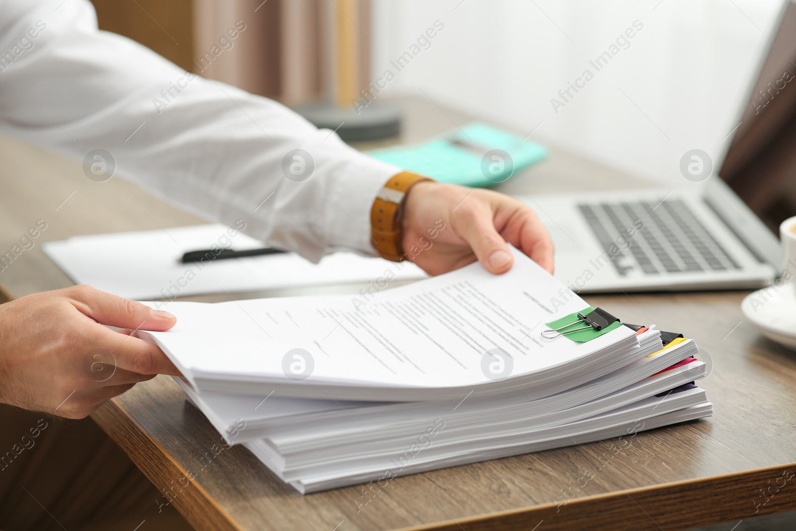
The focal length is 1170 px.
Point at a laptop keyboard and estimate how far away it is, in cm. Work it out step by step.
Position in the image: (656, 237)
Opposite edges: (581, 213), (737, 261)
Span in the image = sqrt((737 - 581)^2 + (261 - 213)^2) = 163 px
Actual span ≈ 13.3 cm
Depth = focal length * actual span / span in the image = 1170 * 13.3 / 163 = 95.5 cm
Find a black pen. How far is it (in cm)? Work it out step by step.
Position in the image: (225, 254)
Opposite edges: (180, 259), (285, 251)
Span in the image = sqrt((285 - 180)^2 + (259 - 251)^2) = 105 px
Actual span ≈ 8.4 cm
Depth = focal length * actual span / span in the image = 1170 * 8.4 / 105 = 93.6 cm
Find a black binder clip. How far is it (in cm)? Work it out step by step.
Position in the image: (587, 319)
Opposite edges: (542, 335), (618, 318)
Span in the image = sqrt((618 - 542)^2 + (335 - 318)^2) = 78 px
Actual span ≈ 4.6 cm
Depth = focal length * actual span / span in the image = 1170 * 4.6 / 78 = 69.0 cm
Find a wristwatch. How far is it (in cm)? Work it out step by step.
Position in the image: (391, 215)
Opposite edges: (382, 257), (402, 171)
Span in the image = sqrt((402 - 382)^2 + (257 - 171)^2) = 88 px
Actual span ≈ 6.6 cm
Depth = focal length * actual span / span in the image = 1170 * 6.6 / 88 = 87.8 cm
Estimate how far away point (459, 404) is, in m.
0.67
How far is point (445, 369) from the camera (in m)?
0.67
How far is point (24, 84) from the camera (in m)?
0.97
